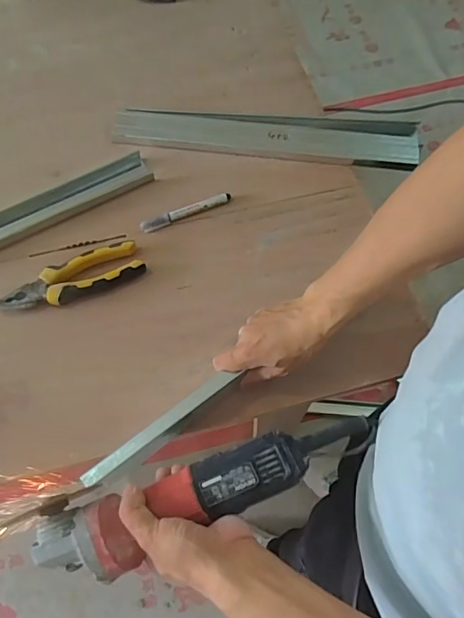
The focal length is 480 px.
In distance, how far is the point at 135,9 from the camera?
83.8cm

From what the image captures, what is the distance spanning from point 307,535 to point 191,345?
0.323 m

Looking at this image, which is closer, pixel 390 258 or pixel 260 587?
pixel 260 587

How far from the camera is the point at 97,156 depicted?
28.43 inches

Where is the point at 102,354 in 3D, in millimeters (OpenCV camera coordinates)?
(-165, 59, 595)

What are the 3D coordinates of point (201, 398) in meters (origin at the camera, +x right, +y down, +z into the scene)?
(-0.035, 0.101, 0.525)

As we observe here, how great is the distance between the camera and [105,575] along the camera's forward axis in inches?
15.31

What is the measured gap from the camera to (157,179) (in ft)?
2.310

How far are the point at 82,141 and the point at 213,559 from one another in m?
0.622

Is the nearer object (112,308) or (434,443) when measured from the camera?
(434,443)

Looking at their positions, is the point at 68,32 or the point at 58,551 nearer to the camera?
the point at 58,551

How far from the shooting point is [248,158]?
0.728m

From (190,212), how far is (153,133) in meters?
0.141

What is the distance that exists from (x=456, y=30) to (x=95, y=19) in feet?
5.735

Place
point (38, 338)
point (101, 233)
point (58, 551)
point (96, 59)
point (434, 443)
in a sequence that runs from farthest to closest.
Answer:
1. point (96, 59)
2. point (101, 233)
3. point (38, 338)
4. point (58, 551)
5. point (434, 443)

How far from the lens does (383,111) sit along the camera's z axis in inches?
70.16

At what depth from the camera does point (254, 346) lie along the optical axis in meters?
0.517

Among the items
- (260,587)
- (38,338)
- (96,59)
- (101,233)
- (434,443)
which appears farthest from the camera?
(96,59)

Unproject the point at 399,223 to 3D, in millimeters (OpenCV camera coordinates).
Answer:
(146, -73, 439)

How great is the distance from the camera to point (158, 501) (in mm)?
410

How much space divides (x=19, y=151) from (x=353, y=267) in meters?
0.547

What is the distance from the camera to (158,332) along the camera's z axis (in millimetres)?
608

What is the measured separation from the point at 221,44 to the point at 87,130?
0.270 meters
